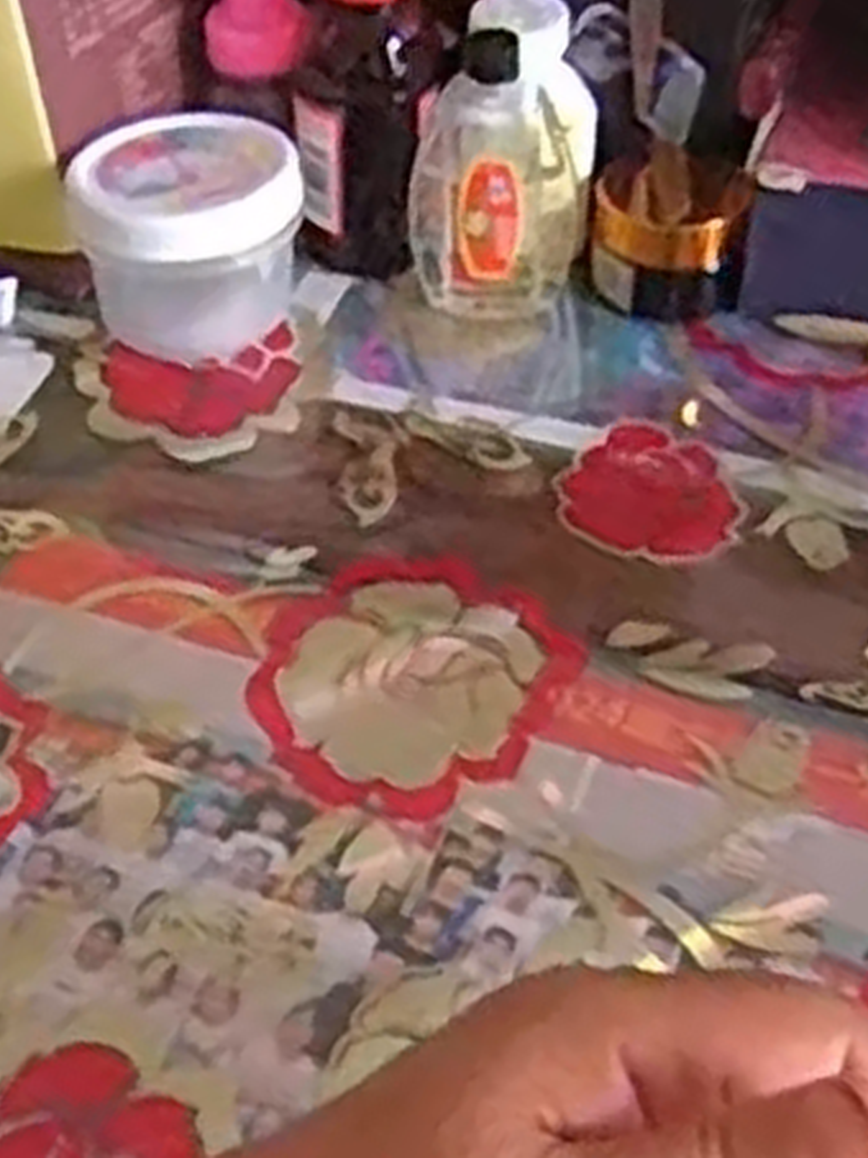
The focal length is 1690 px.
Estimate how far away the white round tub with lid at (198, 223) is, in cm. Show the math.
Edge pixels: (183, 112), (183, 365)
True size ≈ 7.5 cm
Apparent size = 365 − 112 = 253 px
Depth = focal length × true size / apparent size = 1690 × 7.5 / 253 = 50.1 cm
